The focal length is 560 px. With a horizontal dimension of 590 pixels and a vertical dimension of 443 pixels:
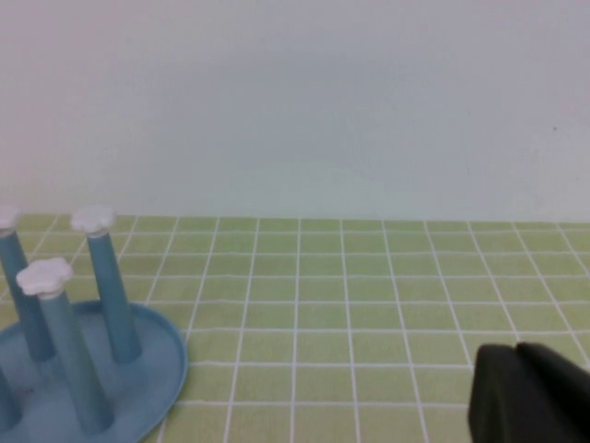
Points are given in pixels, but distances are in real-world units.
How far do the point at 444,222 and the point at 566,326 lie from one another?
0.598 feet

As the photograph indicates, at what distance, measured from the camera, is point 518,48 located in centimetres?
53.5

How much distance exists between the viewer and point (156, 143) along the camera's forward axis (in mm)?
614

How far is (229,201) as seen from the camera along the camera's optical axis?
0.651m

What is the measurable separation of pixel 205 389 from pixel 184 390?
16 millimetres

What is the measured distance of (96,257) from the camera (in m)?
0.409

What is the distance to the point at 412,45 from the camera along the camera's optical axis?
53.8 centimetres

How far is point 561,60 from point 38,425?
55.7cm

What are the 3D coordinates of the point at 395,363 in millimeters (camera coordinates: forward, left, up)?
(464, -89, -111)

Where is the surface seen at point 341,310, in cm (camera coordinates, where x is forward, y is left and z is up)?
(51.9, -5.0, -7.6)

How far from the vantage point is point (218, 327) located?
504 mm

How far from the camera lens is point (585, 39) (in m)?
0.527

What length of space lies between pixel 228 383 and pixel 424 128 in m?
0.329

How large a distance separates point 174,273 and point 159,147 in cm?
14.6

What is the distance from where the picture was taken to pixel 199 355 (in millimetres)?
475

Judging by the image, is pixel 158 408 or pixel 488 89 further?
pixel 488 89

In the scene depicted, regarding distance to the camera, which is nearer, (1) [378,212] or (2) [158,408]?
(2) [158,408]

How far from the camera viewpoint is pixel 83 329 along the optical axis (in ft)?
1.653

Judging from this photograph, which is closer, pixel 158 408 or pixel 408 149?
pixel 158 408

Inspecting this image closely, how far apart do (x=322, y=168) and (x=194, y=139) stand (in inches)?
5.67

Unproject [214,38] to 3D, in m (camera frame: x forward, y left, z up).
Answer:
(0.544, 0.071, 0.185)
